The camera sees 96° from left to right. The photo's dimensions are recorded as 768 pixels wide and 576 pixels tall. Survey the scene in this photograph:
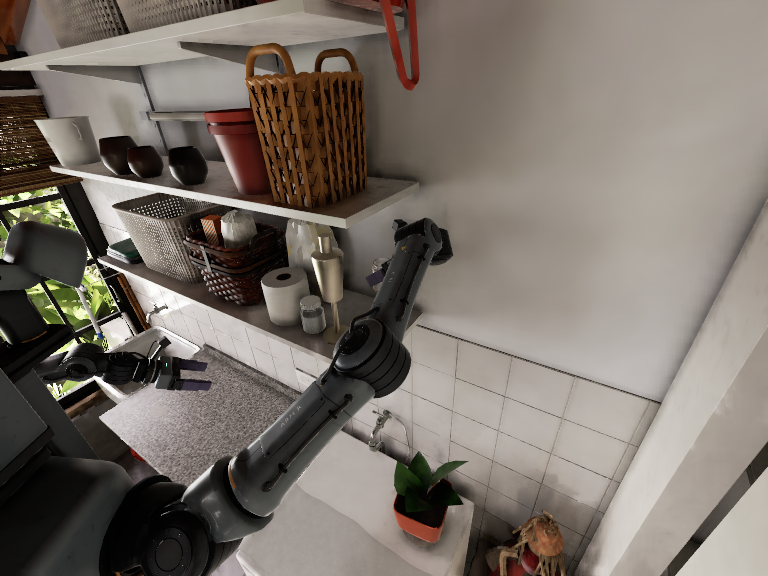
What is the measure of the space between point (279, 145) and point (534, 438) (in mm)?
1005

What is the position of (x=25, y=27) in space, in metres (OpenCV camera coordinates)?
(-1.547, -1.124, 1.503)

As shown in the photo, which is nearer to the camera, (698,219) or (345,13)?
(345,13)

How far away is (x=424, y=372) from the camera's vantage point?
1.13m

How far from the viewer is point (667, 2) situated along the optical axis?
50.4cm

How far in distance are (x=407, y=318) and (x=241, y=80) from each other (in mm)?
889

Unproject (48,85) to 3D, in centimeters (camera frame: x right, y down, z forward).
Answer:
(-157.0, -94.8, 163.0)

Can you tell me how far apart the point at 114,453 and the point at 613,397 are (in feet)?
9.72

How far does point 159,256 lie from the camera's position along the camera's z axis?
4.063 ft

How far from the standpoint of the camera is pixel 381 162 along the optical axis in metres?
0.87

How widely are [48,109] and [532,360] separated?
97.57 inches

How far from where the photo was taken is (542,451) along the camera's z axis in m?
1.01

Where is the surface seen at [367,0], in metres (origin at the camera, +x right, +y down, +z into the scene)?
(-0.025, -0.440, 0.533)

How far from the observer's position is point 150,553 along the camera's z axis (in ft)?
1.42

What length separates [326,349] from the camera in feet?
2.90

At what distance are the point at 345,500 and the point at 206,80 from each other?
4.787 ft

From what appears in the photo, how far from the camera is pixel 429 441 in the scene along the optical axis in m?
1.28

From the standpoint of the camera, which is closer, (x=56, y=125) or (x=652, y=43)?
(x=652, y=43)

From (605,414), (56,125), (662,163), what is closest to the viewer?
(662,163)

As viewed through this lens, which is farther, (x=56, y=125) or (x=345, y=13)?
(x=56, y=125)

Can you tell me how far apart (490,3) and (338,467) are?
1.45m

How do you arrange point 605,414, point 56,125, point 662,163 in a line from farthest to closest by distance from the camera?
point 56,125 → point 605,414 → point 662,163

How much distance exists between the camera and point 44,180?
1.72m
